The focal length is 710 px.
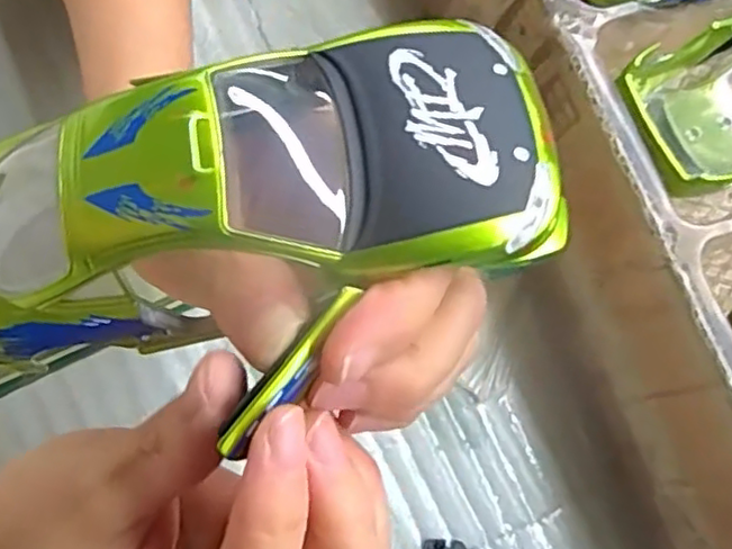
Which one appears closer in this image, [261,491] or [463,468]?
[261,491]

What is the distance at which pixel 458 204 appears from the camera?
0.130 metres

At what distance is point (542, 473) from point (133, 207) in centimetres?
24.5

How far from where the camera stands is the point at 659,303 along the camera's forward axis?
0.813 feet

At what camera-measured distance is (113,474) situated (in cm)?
14.3

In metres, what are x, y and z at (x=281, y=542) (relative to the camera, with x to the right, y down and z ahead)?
(-0.015, 0.047, 0.121)

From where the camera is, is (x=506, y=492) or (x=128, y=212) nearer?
(x=128, y=212)

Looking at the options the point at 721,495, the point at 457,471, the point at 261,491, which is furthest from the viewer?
the point at 457,471

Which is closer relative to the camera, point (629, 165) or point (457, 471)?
point (629, 165)

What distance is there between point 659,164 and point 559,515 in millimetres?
153

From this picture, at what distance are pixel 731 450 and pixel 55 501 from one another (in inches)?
7.91

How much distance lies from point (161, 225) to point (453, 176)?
53mm

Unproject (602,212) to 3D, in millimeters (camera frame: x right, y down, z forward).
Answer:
(80, -21, 260)

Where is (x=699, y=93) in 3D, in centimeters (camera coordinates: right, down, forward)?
(12.7, -6.9, 29.7)

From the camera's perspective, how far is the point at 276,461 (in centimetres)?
12.0

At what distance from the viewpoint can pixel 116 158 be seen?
0.128 metres

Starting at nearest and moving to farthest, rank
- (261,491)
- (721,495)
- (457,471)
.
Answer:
1. (261,491)
2. (721,495)
3. (457,471)

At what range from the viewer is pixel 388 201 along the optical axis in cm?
13.1

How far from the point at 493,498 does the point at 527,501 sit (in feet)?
0.049

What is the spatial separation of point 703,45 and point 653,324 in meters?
0.104

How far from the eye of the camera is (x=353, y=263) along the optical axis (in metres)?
0.130

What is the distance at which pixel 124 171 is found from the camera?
0.126m

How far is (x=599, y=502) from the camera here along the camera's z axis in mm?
318
